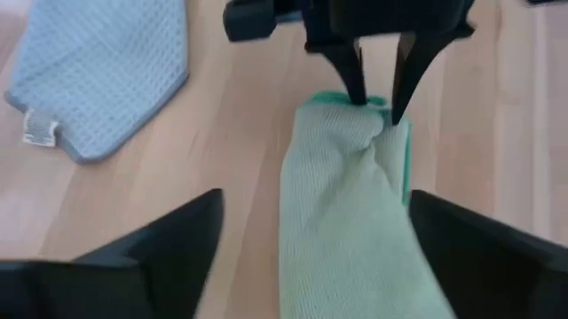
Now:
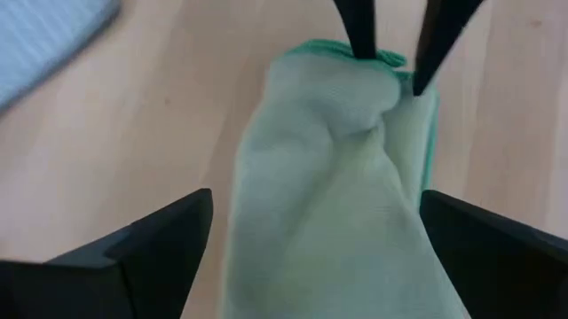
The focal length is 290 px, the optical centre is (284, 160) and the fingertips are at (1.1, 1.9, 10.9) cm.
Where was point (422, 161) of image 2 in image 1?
[402, 168]
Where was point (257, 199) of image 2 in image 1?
[298, 198]
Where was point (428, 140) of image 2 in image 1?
[405, 154]
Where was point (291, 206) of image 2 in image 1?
[321, 204]
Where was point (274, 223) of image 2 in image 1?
[311, 216]
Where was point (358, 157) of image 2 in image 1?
[360, 166]
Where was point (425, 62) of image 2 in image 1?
[397, 104]
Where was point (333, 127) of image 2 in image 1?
[341, 148]
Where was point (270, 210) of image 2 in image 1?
[306, 206]
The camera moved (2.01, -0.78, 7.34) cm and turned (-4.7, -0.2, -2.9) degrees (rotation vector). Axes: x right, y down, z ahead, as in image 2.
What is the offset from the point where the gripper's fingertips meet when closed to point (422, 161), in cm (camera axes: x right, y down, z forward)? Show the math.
Same point in image 1: (402, 168)
Lens distortion: small
Without the rotation = (402, 168) rotated by (4.7, 0.2, 2.9) degrees = (403, 150)
Shift in x = 403 - 422 = -19 px
Pixels from centre = 403 - 284 = 119 px
Depth = (focal length × move right - pixels from centre × move ahead) / shift = (290 × 2.01 - 119 × 7.34) / (-19) = (582.9 - 873.46) / (-19) = -290.56 / (-19) = 15.3 cm
Right of the camera = (x - centre x) × depth / focal length = (422 - 284) × 15.3 / 290 = 7.3 cm
Down from the camera = (y - centre y) × depth / focal length = (161 - 160) × 15.3 / 290 = 0.1 cm
Offset = (right, down, depth) - fingertips = (7.3, 0.1, 15.3) - (1.1, 1.9, 10.9) = (6.2, -1.8, 4.4) cm
Between the fingers? no
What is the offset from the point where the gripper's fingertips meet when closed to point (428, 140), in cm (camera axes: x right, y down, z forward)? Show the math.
Same point in image 1: (405, 154)
Lens distortion: small
Without the rotation = (405, 154) rotated by (4.7, 0.2, 2.9) degrees = (407, 136)
Shift in x = 407 - 428 = -21 px
Pixels from centre = 407 - 284 = 123 px
Depth = (focal length × move right - pixels from centre × move ahead) / shift = (290 × 2.01 - 123 × 7.34) / (-21) = (582.9 - 902.82) / (-21) = -319.92 / (-21) = 15.2 cm
Right of the camera = (x - centre x) × depth / focal length = (428 - 284) × 15.2 / 290 = 7.5 cm
Down from the camera = (y - centre y) × depth / focal length = (140 - 160) × 15.2 / 290 = -1.0 cm
Offset = (right, down, depth) - fingertips = (7.5, -1.0, 15.2) - (1.1, 1.9, 10.9) = (6.4, -2.9, 4.3) cm
Between the fingers? no
